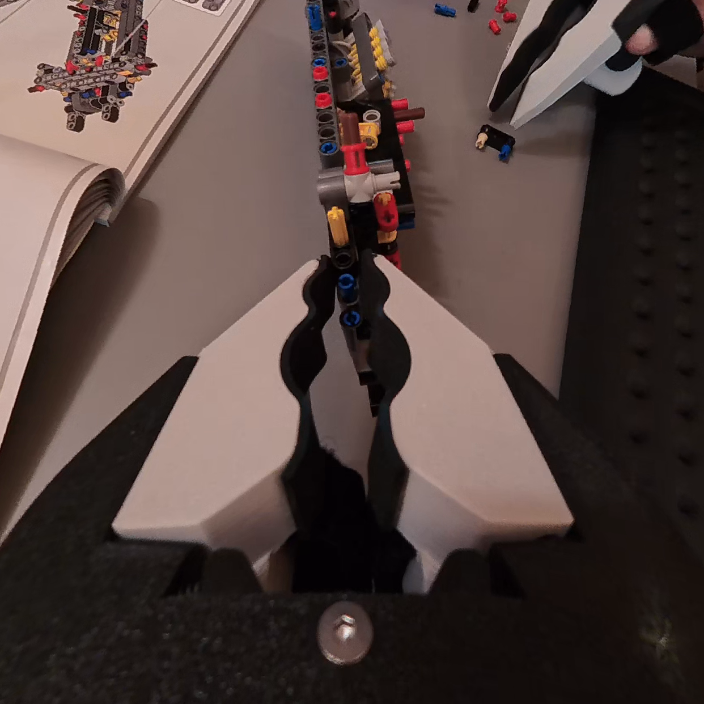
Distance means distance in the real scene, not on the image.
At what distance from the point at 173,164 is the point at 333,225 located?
14.4 cm

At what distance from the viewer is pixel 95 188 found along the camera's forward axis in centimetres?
19.2

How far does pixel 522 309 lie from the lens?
0.240 m

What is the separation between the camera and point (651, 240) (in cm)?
24.7

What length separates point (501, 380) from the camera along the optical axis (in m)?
0.091

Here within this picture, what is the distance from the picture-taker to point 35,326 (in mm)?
167

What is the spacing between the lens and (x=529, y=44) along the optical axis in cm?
25.5

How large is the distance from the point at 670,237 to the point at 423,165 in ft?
0.473

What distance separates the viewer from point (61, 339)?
7.47 inches

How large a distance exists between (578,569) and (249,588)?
42 mm

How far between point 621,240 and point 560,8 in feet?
0.461

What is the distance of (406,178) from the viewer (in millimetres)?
166

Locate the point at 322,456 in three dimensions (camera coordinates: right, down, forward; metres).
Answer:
(-0.012, 0.042, 0.189)

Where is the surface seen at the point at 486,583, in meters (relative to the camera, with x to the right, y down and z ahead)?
(0.017, 0.029, 0.060)

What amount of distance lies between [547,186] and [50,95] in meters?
0.285

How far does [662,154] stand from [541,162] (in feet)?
0.243

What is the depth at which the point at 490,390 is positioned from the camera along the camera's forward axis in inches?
3.49

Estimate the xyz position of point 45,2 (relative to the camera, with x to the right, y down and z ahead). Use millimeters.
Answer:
(-177, -202, 249)
